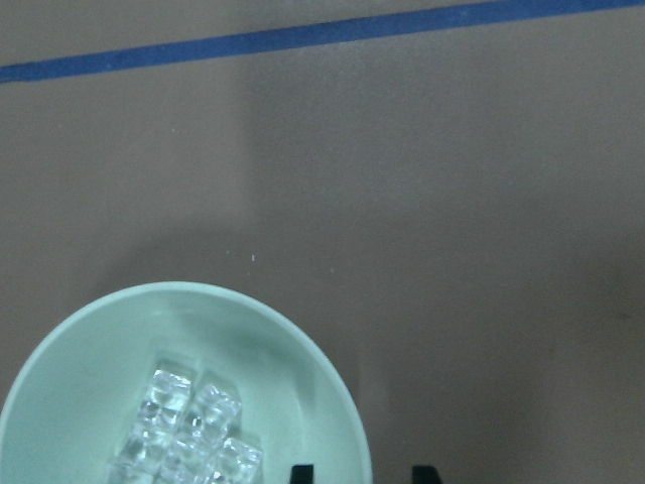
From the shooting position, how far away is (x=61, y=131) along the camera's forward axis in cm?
22.7

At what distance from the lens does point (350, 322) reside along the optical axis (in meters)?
0.209

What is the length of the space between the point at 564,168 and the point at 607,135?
0.075 ft

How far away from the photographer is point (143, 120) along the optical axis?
223 mm

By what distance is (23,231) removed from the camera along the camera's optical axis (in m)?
0.227

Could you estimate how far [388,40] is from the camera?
21.3 centimetres

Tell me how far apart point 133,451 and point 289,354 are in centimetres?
8.4

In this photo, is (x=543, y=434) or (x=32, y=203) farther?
(x=32, y=203)

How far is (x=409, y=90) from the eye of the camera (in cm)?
21.1

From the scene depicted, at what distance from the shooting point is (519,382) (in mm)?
201

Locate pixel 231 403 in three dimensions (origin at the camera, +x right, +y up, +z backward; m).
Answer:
(-0.042, -0.073, -0.210)

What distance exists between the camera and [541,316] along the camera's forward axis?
0.201m

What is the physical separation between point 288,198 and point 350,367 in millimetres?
81

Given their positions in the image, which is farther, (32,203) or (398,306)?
(32,203)

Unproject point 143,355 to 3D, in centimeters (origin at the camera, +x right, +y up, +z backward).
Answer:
(-8.1, -5.2, -21.0)

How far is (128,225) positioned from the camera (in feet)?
0.727

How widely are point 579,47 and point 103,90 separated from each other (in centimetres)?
22.1

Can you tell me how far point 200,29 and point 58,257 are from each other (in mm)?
129

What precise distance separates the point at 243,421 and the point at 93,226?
116 millimetres

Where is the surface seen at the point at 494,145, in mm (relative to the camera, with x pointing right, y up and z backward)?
(75, 42, -206)
